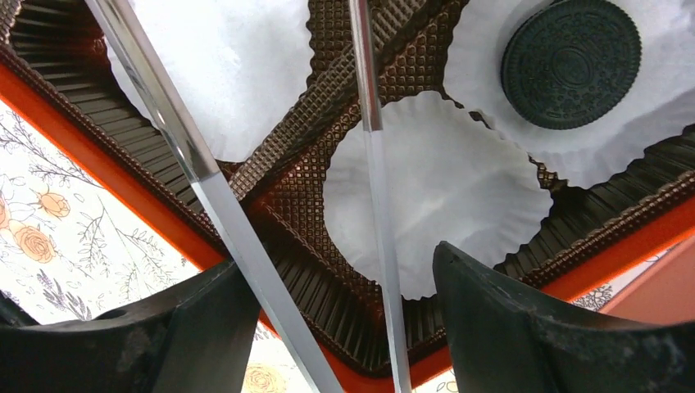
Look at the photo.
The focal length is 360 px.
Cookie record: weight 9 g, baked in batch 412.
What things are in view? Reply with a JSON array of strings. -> ["dark sandwich cookie", "white paper liners", "brown plastic tray with compartments", "red-orange box", "floral-patterned surface", "gripper fingers"]
How far is the black cookie at pixel (x=571, y=60) displaced sideways from the gripper fingers? Measure in cm. Number only. Count left as positive. -> -8.2
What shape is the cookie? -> Round, like a disc
How far must the jaws travel forward to reach the level of the black cookie at pixel (x=571, y=60)? Measure in cm. Number only. -> 4.1
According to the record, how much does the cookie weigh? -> 9 g
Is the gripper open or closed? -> The gripper is open.
